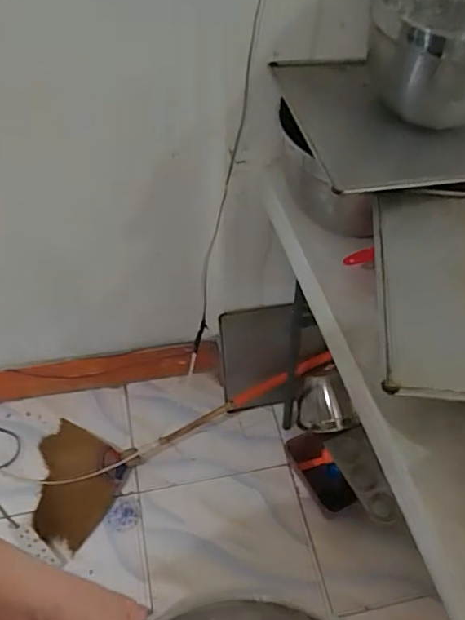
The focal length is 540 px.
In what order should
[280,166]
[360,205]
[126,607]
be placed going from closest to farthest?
[126,607], [360,205], [280,166]

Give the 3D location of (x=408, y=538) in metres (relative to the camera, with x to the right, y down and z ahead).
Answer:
(0.423, 0.554, 1.204)

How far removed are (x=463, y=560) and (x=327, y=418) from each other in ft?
2.523

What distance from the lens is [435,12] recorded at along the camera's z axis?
0.859 m

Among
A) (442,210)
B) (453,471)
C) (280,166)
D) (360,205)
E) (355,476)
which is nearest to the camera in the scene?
(453,471)

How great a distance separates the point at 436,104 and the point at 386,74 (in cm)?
8.4

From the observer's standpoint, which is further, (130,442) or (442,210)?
(130,442)

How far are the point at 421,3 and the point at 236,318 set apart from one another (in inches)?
29.20

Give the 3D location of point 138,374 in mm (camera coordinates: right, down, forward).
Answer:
(-268, 198, 1530)

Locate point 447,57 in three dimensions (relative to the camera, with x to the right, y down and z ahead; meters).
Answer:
(0.275, -0.312, 0.732)

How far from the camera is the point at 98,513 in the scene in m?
1.301

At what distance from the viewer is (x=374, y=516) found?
4.079 ft

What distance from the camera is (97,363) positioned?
146.5 centimetres

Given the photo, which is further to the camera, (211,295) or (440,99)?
(211,295)

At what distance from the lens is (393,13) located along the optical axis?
0.862 m

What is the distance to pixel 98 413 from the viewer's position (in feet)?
4.921

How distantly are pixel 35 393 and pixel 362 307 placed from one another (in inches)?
41.18

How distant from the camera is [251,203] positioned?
112.5cm

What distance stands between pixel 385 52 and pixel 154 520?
109.9 centimetres

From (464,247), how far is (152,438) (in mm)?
970

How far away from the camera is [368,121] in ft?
2.897

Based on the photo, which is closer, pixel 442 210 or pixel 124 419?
pixel 442 210

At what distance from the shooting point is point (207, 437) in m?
1.453
